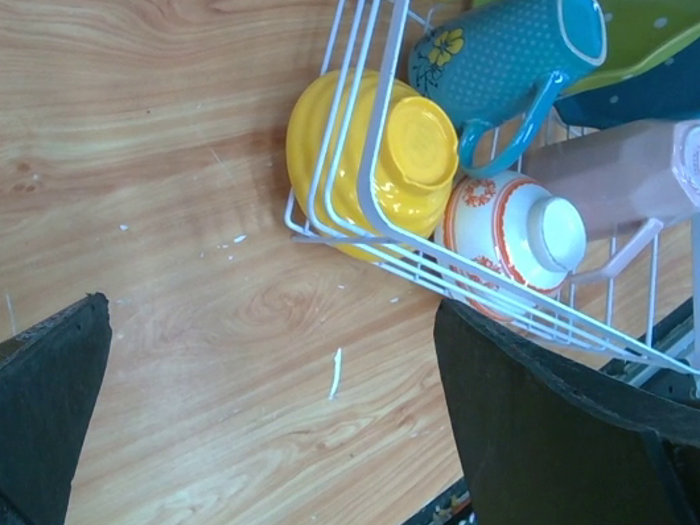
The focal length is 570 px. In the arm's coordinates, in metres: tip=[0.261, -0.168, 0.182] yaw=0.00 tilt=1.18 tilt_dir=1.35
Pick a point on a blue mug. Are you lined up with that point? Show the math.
Blue mug: at (498, 61)
Where the gripper would land if lowered vertically: (110, 340)
Error right in the image ≈ 0.197 m
Error up in the image ≈ 0.172 m
Image right, in the arm's axes = (cos(yaw), sin(yaw)) = (cos(0.00), sin(0.00)) = (1.000, 0.000)
Image up, in the arm's axes = (-sin(yaw), cos(yaw)) = (0.000, 1.000)
Move = error right × image right + error up × image up = 0.197 × (1.000, 0.000) + 0.172 × (0.000, 1.000) = (0.197, 0.172) m
Target = tip + move = (0.261, -0.168) + (0.197, 0.172) = (0.458, 0.004) m
Length of the move = √(0.197² + 0.172²) = 0.262 m
Lined up (within 0.02 m)? 0.262 ≥ 0.02, so no
